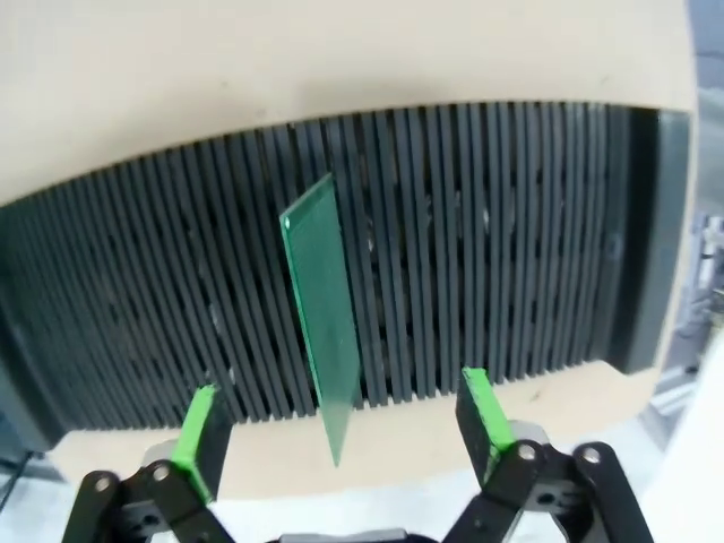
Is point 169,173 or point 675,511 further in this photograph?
point 675,511

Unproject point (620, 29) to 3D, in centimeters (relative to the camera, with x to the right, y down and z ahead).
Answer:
(16.2, -15.8, 18.6)

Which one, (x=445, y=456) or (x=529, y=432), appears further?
(x=445, y=456)

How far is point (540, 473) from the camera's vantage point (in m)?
0.09

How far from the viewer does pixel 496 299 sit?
23.0 centimetres

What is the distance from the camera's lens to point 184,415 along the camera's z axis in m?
0.25

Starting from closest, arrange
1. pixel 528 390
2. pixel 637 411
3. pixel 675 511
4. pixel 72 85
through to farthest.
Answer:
pixel 72 85 < pixel 528 390 < pixel 637 411 < pixel 675 511

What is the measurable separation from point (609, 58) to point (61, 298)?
0.37 metres

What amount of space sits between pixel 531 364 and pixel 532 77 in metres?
0.18

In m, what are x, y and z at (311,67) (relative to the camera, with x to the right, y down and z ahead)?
(-0.026, -0.110, 0.190)

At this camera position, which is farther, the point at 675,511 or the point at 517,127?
the point at 675,511

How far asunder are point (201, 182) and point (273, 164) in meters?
0.04

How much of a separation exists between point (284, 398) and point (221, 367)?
0.04m

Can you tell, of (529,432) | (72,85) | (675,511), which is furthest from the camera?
(675,511)

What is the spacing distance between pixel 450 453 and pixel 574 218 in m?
0.21

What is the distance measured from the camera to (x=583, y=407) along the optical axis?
1.011ft

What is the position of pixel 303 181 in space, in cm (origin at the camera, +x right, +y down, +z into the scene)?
(-2.9, -4.9, 19.6)

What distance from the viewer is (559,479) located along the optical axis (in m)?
0.09

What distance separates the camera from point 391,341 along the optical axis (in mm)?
235

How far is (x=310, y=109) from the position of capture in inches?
7.84

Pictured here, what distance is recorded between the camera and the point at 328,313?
0.18 metres

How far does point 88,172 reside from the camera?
18.0cm

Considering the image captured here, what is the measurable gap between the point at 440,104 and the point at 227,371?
19.2cm
